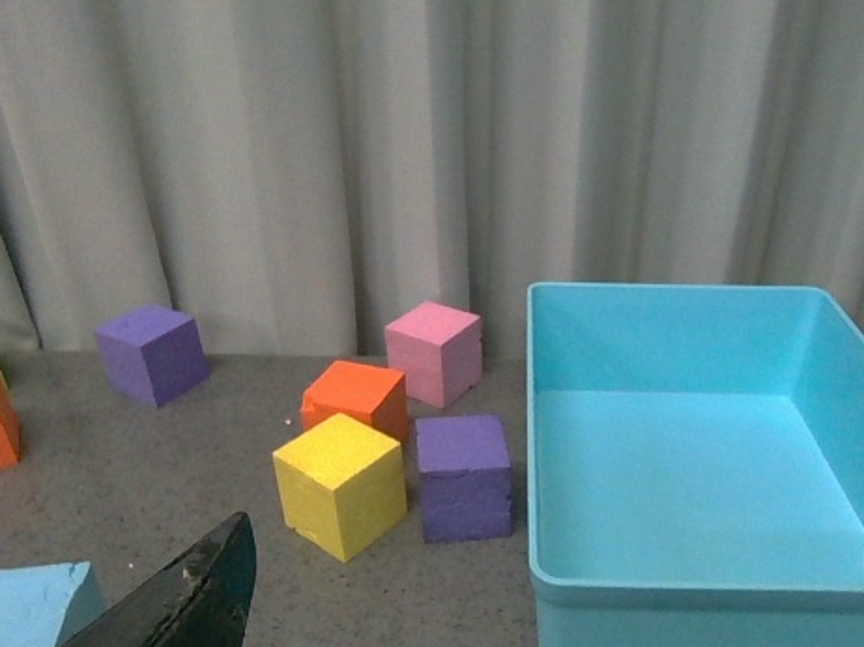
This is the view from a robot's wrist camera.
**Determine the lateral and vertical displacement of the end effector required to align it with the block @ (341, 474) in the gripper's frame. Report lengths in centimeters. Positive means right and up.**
(-9.7, -21.5)

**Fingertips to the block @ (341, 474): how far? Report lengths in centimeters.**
36.9

